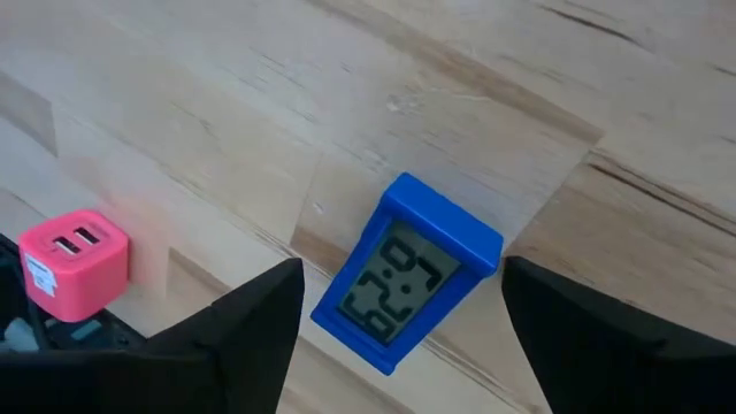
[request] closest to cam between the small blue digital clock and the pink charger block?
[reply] small blue digital clock
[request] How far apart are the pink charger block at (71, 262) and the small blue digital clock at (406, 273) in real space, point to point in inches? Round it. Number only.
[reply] 6
